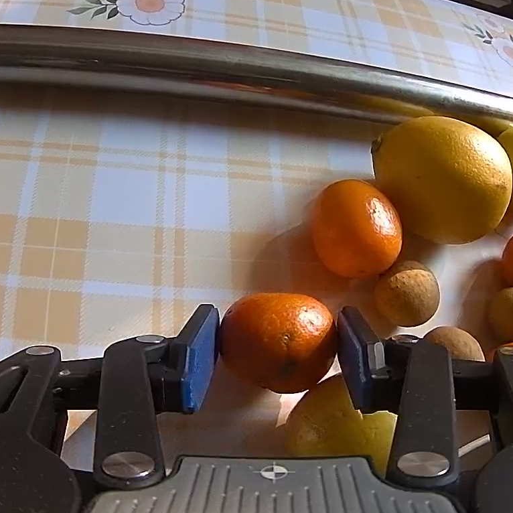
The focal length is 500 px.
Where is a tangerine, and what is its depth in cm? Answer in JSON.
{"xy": [278, 339], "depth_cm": 13.6}
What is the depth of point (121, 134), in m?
0.210
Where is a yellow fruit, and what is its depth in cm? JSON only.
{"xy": [332, 422], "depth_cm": 13.6}
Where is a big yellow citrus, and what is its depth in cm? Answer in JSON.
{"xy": [443, 178], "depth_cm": 19.1}
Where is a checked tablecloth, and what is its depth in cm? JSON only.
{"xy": [17, 201], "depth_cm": 18.1}
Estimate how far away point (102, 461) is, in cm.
6.1
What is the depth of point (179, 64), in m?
0.209
